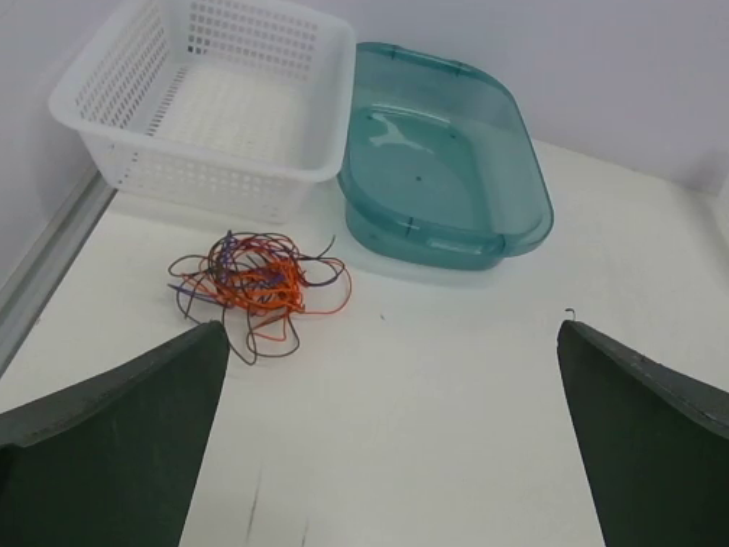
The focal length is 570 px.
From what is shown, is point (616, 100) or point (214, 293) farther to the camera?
point (616, 100)

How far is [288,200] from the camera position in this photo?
0.57m

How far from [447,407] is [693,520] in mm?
458

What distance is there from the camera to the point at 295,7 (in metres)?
0.75

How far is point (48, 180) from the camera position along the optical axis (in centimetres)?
58.0

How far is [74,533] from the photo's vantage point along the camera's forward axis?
8.2 cm

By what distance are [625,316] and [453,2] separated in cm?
47.4

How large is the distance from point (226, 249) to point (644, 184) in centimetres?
70.0

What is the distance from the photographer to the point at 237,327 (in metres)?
0.53

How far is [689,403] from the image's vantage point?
8.6 cm

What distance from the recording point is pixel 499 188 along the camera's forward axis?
734mm

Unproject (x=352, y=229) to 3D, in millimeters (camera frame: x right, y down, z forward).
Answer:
(-18, -48, 623)

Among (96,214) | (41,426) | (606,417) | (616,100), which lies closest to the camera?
(41,426)

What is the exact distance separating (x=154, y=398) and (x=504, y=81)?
32.63 inches

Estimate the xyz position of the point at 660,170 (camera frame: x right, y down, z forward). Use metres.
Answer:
(0.489, -0.172, 0.916)

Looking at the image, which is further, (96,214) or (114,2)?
(114,2)

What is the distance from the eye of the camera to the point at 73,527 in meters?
0.08

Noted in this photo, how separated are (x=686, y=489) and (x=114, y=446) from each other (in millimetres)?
89

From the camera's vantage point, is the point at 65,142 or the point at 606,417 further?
the point at 65,142

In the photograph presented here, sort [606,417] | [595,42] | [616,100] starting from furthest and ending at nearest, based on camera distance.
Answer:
[616,100] > [595,42] > [606,417]

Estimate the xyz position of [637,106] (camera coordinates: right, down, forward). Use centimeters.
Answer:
(41.3, -25.5, 84.0)

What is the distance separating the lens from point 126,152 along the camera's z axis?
1.718ft

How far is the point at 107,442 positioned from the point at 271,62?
0.78 metres
